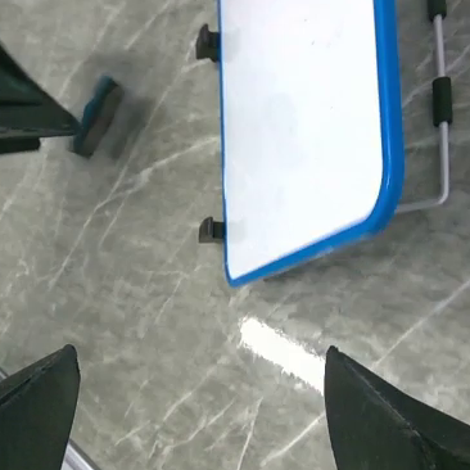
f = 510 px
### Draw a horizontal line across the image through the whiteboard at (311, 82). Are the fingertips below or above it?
The fingertips appear below the whiteboard at (311, 82) in the image.

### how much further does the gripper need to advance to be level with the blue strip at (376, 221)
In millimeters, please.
About 48 mm along the axis.

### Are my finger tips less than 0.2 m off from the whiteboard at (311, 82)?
yes

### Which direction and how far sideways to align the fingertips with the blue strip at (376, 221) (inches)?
It's 2.3 in right.

